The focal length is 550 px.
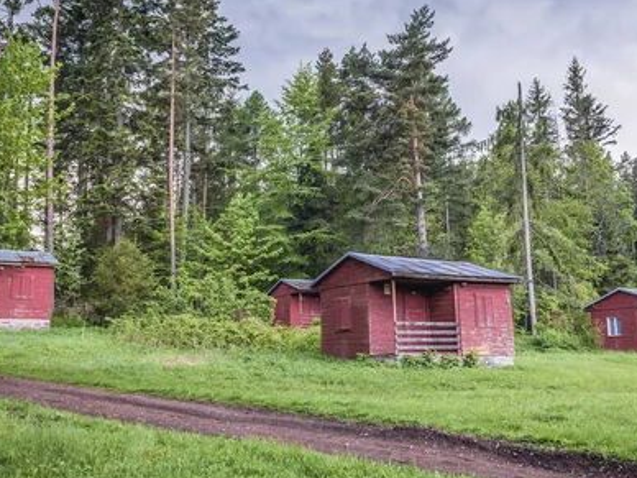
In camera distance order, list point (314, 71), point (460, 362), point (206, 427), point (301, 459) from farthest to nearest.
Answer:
point (314, 71) > point (460, 362) > point (206, 427) > point (301, 459)

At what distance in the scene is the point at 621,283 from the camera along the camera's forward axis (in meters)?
47.4

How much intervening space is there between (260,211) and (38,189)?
1538 cm

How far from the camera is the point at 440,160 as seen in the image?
43.0m

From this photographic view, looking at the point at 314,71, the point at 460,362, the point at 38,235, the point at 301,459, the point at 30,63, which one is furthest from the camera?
the point at 314,71

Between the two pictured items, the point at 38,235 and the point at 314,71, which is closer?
the point at 38,235

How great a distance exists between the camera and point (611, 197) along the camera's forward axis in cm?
4774

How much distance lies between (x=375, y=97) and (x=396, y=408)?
2816 cm

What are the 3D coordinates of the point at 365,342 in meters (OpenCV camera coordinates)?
(1.92, 4.16, 21.97)

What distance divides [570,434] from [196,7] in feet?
123

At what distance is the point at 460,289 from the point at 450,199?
23.2 meters

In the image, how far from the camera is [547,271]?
118 feet

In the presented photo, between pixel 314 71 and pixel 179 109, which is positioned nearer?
pixel 179 109

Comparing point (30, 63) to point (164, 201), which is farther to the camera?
point (164, 201)

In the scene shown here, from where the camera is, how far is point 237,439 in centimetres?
835

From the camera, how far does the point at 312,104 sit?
148ft

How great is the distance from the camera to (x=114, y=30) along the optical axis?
119 ft

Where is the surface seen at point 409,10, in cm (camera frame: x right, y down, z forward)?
(620, -1540, 3673)

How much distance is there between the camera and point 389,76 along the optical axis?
36.3 metres

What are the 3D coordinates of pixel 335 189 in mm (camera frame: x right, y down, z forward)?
(1425, -3829, 42871)

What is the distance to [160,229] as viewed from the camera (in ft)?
140

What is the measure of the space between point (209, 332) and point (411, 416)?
49.9 ft

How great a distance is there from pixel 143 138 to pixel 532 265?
27429 millimetres
